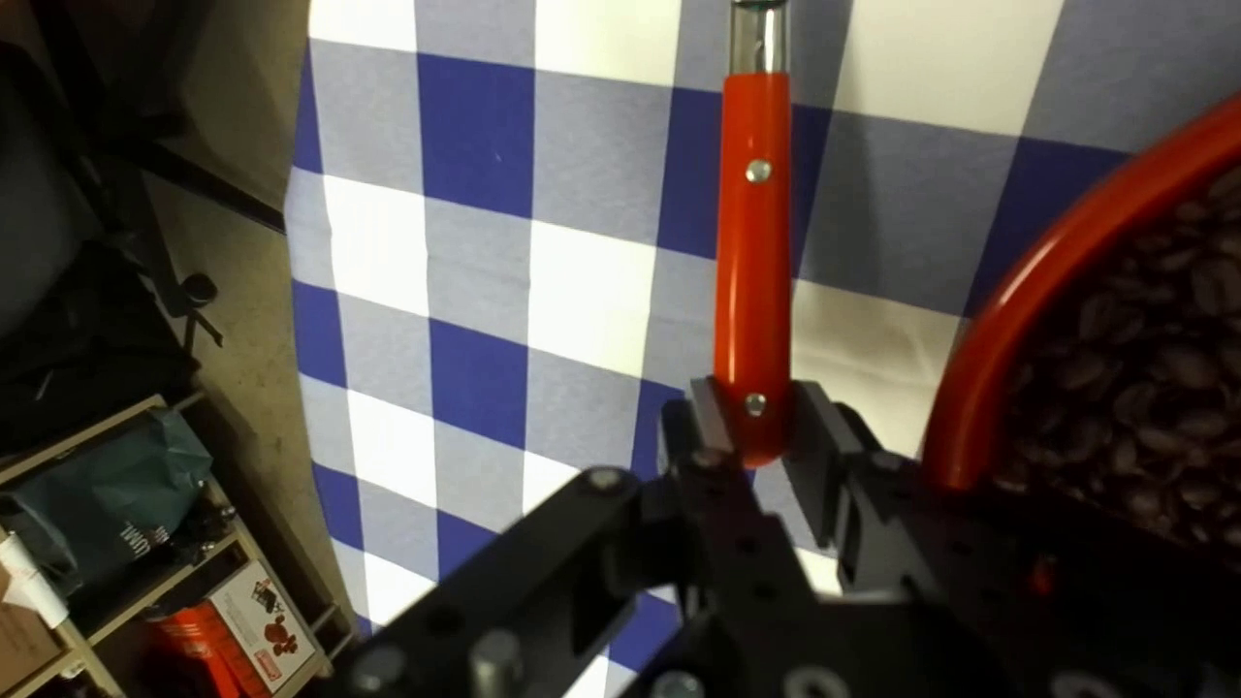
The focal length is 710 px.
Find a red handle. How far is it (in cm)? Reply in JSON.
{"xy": [751, 272], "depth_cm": 15.6}
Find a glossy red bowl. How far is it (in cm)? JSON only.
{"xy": [1161, 177], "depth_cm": 10.7}
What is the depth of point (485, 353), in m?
0.249
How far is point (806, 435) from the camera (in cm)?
15.6
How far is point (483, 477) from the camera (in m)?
0.276
